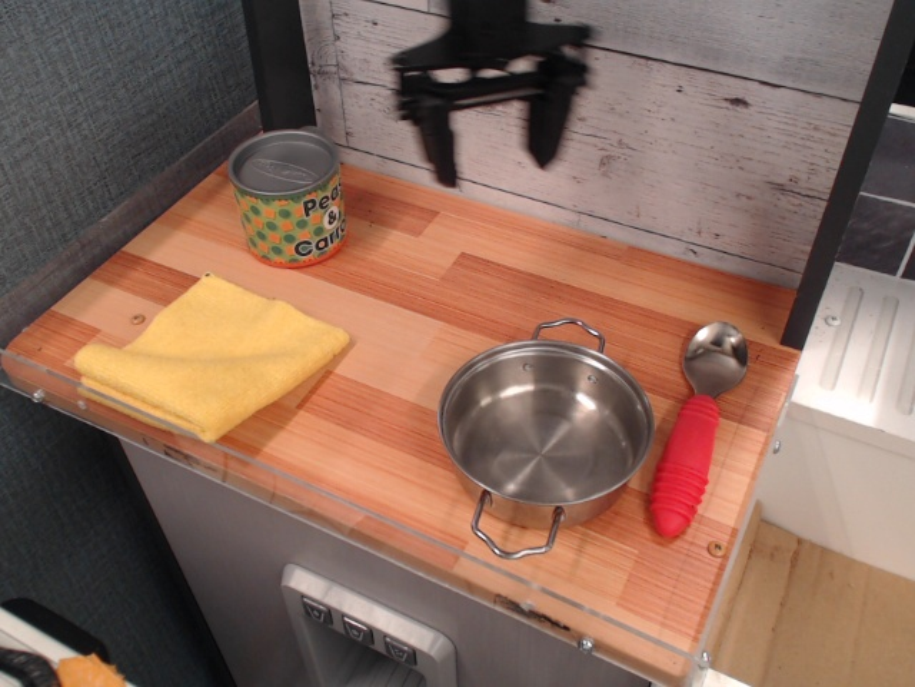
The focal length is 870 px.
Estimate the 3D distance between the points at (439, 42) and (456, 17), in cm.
1.4
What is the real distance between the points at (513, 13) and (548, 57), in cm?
4.1
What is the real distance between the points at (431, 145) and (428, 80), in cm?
3.0
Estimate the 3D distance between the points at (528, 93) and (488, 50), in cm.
3.9
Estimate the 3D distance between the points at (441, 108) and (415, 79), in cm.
1.9
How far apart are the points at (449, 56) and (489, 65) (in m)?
0.019
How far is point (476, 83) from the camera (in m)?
0.425
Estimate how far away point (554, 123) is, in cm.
43.9
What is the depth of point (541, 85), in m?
0.432
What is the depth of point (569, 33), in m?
0.424
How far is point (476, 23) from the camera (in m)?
0.392
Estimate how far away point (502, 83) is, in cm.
42.5
